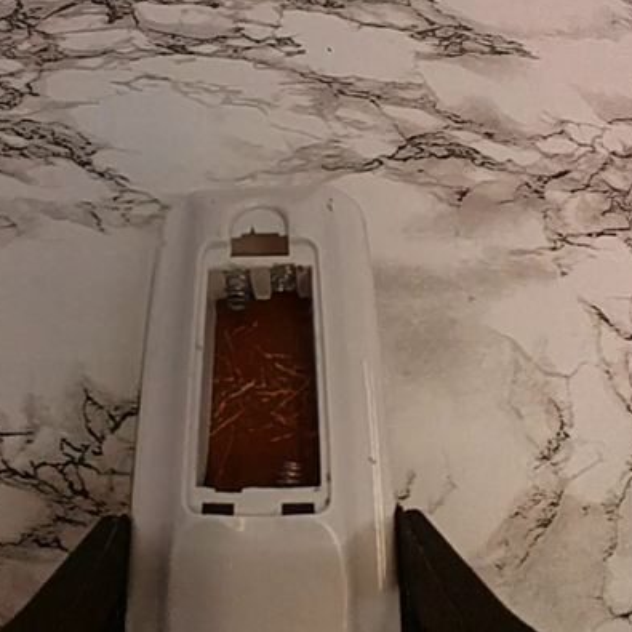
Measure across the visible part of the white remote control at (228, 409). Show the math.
Actual size ~ 4.5 cm
Edge pixels: (140, 409), (383, 409)
Size in the image = 383 - 140 = 243 px
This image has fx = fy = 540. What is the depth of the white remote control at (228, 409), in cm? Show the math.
Distance = focal length * actual size / size in the image = 540 * 4.5 / 243 = 10.0 cm
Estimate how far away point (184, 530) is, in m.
0.082
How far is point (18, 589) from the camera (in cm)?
9.6
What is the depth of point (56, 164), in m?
0.153
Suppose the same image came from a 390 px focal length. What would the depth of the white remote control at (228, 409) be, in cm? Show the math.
Distance = focal length * actual size / size in the image = 390 * 4.5 / 243 = 7.2 cm
